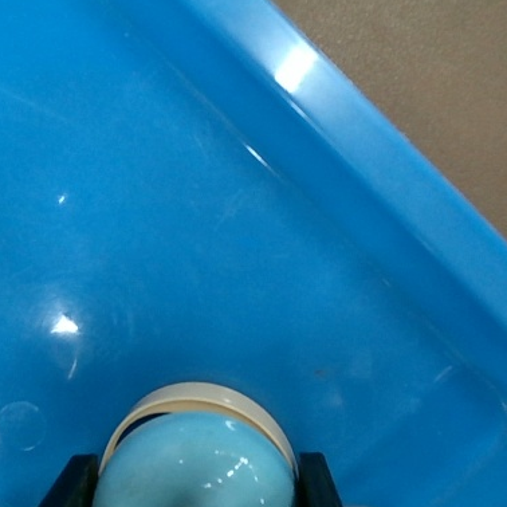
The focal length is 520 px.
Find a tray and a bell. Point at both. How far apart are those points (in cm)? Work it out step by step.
Tray: at (443, 272), depth ≈ 12.9 cm
Bell: at (196, 499), depth ≈ 12.4 cm
Difference in the image plane ≈ 8.2 cm
Depth difference = 12.9 - 12.4 = 0.5 cm
Distance = sqrt(difference in the image plane^2 + depth difference^2) = sqrt(8.2^2 + 0.5^2) = 8.2 cm
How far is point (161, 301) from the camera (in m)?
0.160
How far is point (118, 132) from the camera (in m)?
0.154
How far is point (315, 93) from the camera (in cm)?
12.3
